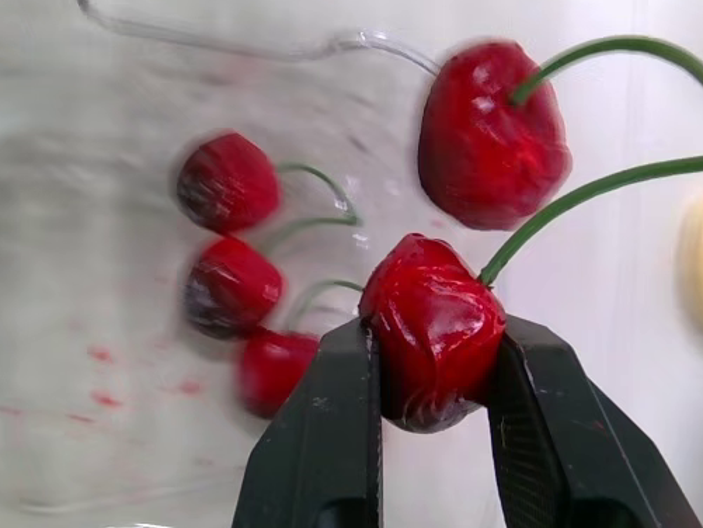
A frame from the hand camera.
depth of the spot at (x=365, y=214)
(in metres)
0.204m
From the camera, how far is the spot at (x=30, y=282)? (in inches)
6.3in
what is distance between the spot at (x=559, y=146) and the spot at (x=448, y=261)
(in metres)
0.037m
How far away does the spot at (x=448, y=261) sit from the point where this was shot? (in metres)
0.090m
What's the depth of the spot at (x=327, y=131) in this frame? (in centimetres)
20.2cm
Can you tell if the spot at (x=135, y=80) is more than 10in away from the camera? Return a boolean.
false
